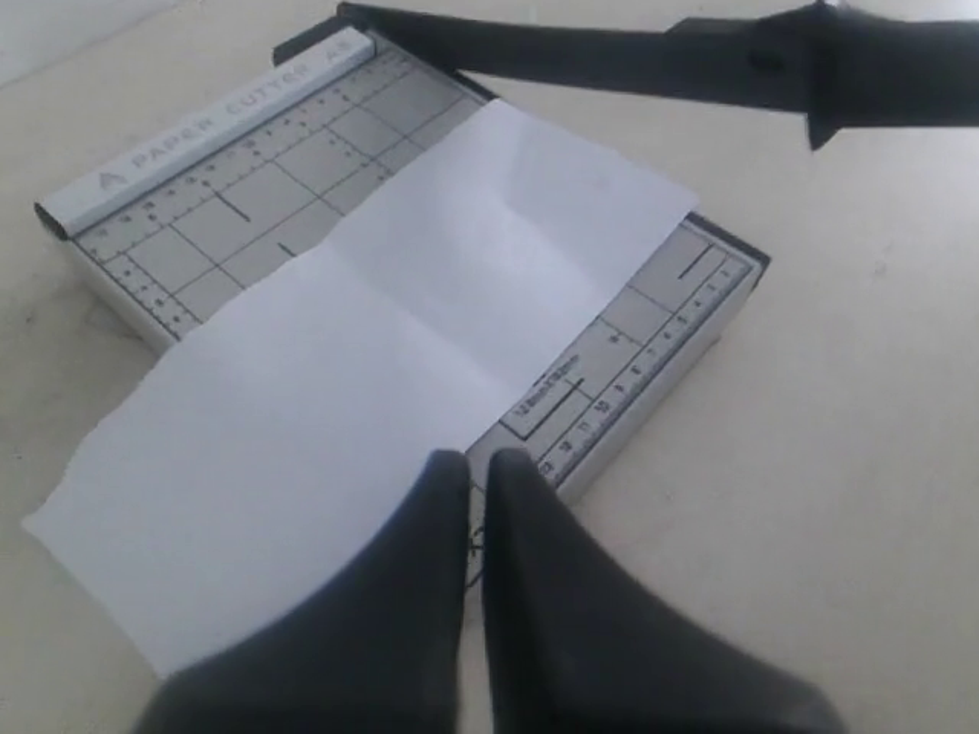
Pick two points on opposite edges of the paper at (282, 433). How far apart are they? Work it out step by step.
True size ≈ 25.2 cm
Edge pixels: (103, 604), (588, 144)
Size in the image = √((588 - 103)² + (604 - 144)²) = 668 px
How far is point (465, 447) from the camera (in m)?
0.242
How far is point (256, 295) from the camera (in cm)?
27.4
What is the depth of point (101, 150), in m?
0.368
